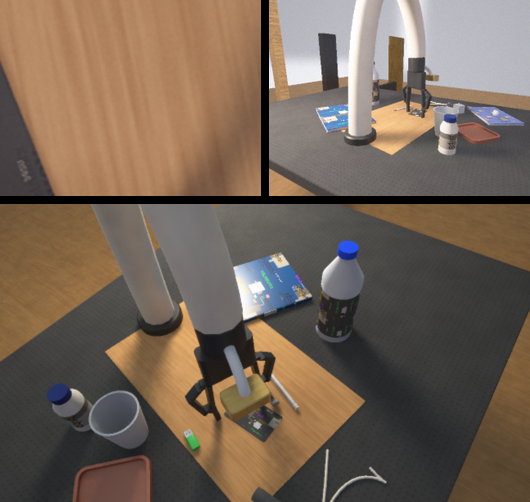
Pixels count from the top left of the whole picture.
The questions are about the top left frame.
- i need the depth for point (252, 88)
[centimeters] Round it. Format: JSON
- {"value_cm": 14}
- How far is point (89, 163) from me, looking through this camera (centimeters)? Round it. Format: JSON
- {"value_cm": 13}
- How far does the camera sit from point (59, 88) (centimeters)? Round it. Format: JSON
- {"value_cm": 13}
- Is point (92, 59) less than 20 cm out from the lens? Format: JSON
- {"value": true}
